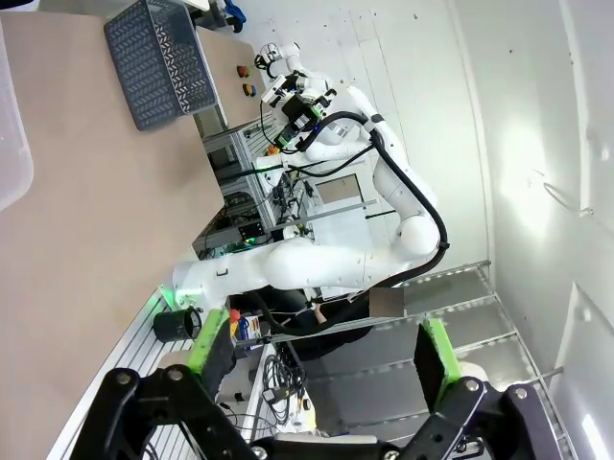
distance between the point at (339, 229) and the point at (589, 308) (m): 1.99
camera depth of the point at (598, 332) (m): 1.82
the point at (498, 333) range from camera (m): 3.22
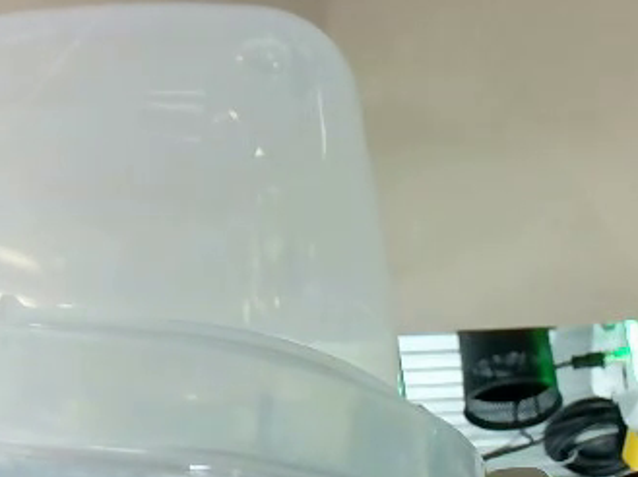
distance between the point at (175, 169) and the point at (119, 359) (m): 0.16
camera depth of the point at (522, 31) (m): 0.23
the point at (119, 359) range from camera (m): 0.09
